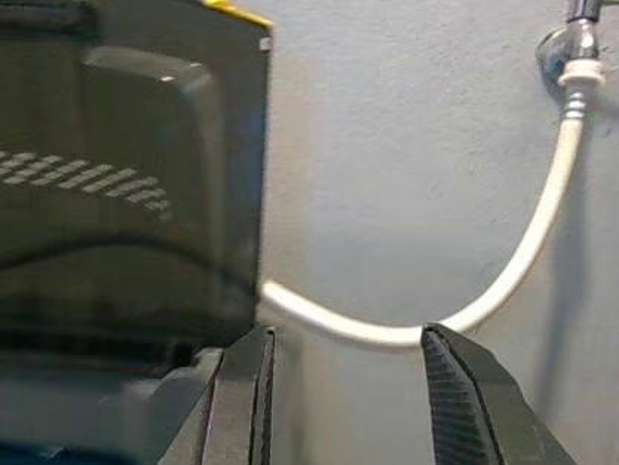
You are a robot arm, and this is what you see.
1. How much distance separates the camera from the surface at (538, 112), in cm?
61.4cm.
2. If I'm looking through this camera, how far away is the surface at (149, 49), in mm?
470mm.
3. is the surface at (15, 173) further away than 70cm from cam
No.
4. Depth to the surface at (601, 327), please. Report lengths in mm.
625mm.
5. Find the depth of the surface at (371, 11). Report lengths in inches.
24.6in.
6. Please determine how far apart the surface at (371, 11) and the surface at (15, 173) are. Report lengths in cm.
37.7cm.
